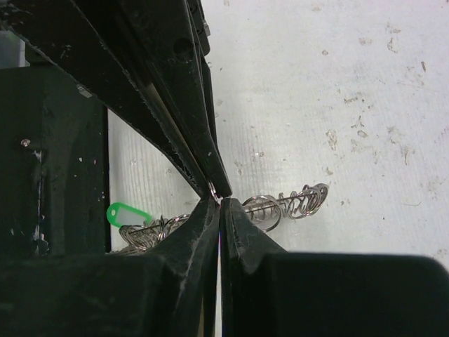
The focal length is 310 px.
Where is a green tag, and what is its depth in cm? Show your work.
Pixel: (125, 214)
Edge pixels: (107, 210), (142, 223)
Span in pixels = √((142 − 107)² + (223 − 210)²) = 37 px
Real span ≈ 3.6 cm
Distance from the camera = focal length × real span ÷ span in pixels = 310 × 3.6 ÷ 37 = 30.2 cm
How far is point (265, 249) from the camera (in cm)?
8.3
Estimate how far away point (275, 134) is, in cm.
31.1
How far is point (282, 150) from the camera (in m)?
0.31
